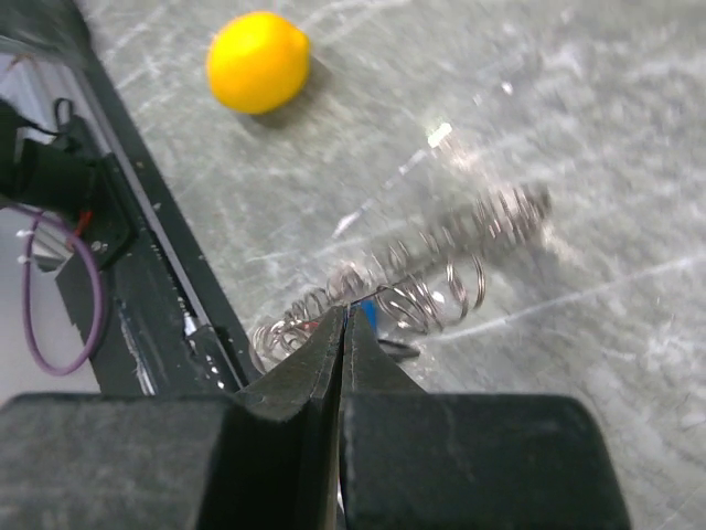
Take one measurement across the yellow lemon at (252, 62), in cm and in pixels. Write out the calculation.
True size ≈ 7.7 cm
Edges: (206, 62), (308, 62)
Size in pixels = 308 - 206 = 102 px
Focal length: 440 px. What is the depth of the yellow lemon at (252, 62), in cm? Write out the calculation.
Depth = focal length * true size / size in pixels = 440 * 7.7 / 102 = 33.2 cm
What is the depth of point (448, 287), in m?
0.272
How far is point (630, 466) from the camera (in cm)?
21.5
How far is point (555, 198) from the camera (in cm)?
25.4
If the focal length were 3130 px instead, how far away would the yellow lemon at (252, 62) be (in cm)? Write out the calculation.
Depth = focal length * true size / size in pixels = 3130 * 7.7 / 102 = 236.3 cm
